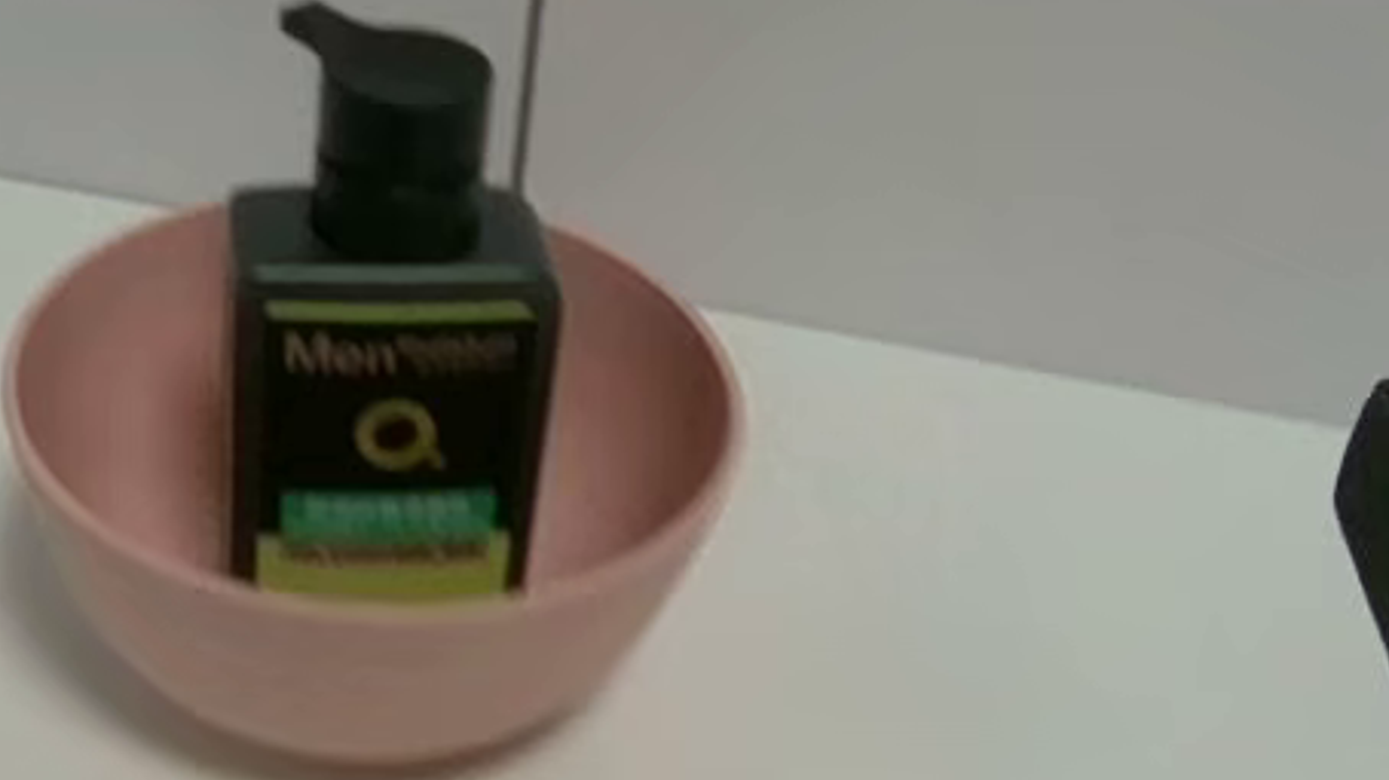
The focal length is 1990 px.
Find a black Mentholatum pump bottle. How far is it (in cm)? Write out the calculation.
Location: (383, 264)
Opposite edges: (234, 301), (558, 301)
Apparent size = 558 - 234 = 324 px
Real size ≈ 6.1 cm
Depth = focal length · real size / apparent size = 1990 · 6.1 / 324 = 37.5 cm
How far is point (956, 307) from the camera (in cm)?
54.9
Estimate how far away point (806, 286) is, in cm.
55.6
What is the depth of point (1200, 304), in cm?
52.9
